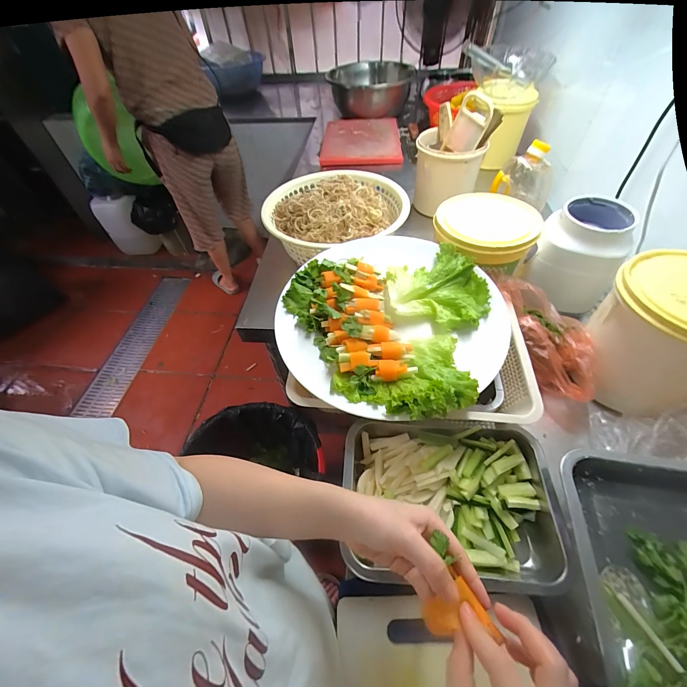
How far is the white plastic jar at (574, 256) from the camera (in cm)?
61.9
